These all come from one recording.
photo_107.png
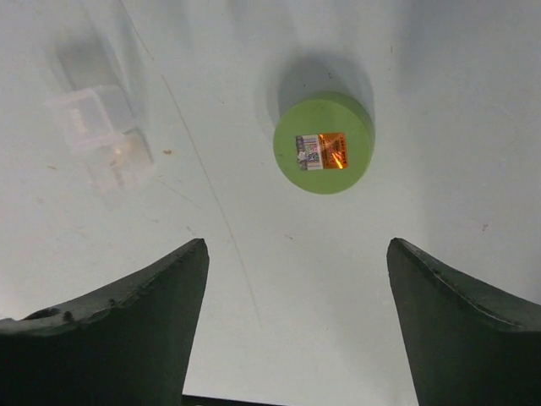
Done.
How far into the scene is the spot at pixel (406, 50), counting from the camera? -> 0.159 metres.
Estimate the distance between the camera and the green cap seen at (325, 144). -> 0.174 metres.
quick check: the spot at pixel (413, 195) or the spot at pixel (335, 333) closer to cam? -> The spot at pixel (413, 195).
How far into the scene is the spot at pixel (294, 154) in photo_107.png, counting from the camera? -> 0.182 metres.
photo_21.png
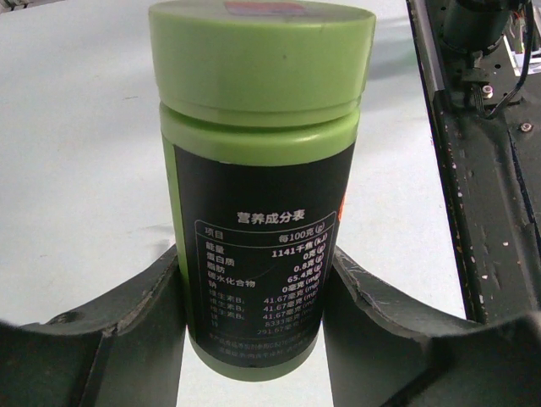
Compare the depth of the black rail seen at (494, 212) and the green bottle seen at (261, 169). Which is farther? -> The black rail.
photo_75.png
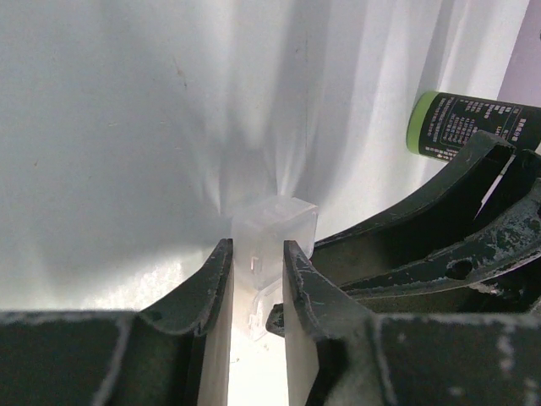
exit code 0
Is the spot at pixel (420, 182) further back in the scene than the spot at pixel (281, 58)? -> Yep.
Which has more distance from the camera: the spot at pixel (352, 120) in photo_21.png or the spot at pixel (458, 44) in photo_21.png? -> The spot at pixel (458, 44) in photo_21.png.
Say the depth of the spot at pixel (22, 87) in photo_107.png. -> 0.244 metres.
